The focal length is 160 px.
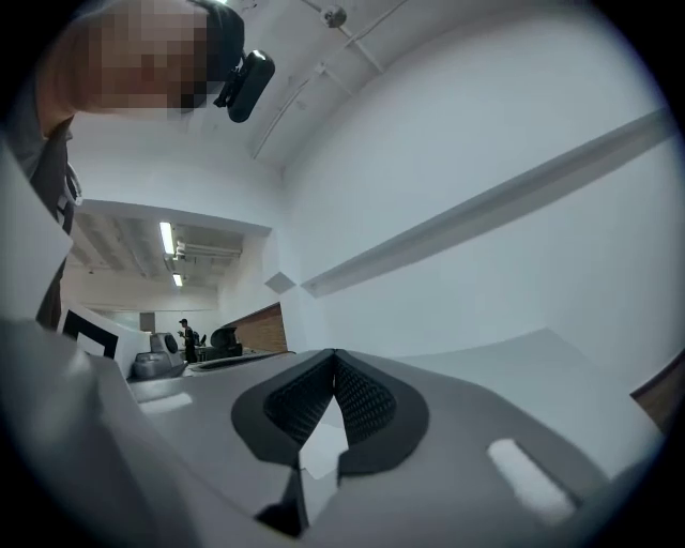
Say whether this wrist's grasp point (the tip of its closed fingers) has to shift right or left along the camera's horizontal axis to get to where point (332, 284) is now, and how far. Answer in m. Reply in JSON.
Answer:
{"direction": "left", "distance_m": 0.073}

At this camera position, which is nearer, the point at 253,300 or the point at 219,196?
the point at 219,196

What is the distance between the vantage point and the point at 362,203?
3.455ft

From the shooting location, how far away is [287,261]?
150.0cm

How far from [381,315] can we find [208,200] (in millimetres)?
1769

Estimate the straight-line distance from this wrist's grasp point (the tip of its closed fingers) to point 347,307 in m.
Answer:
1.226

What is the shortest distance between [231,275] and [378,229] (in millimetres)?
4126

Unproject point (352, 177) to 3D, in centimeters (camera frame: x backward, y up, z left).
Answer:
(-111.9, 70.4, -8.6)

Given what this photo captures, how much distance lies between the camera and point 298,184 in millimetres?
1640

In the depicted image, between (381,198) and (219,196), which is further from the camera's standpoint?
(219,196)

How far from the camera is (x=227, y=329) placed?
1.259 m

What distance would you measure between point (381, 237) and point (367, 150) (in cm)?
69.5

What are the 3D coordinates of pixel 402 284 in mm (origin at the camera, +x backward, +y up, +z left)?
(-1002, -89, -398)

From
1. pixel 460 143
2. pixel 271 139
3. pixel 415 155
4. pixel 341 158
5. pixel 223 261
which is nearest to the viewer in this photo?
pixel 460 143

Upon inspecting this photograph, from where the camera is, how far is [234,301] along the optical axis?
339.2cm

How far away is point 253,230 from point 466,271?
1.842 m

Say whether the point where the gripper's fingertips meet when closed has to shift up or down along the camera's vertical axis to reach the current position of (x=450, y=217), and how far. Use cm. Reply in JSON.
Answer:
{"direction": "up", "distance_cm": 34.6}

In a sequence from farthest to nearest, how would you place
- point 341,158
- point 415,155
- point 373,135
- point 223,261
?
1. point 223,261
2. point 341,158
3. point 373,135
4. point 415,155

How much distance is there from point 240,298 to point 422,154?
3706mm

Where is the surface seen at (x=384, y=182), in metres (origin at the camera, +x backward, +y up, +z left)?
(-0.936, 0.560, -0.276)

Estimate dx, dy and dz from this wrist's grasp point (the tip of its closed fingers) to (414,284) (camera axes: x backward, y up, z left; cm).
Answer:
(-84.4, -3.3, -46.3)

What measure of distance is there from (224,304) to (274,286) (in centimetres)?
412.5

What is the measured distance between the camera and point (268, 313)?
7.780ft

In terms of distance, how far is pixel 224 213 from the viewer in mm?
1249

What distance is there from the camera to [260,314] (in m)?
2.563

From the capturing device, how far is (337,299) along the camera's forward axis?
1.380 metres

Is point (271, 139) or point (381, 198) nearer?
point (381, 198)
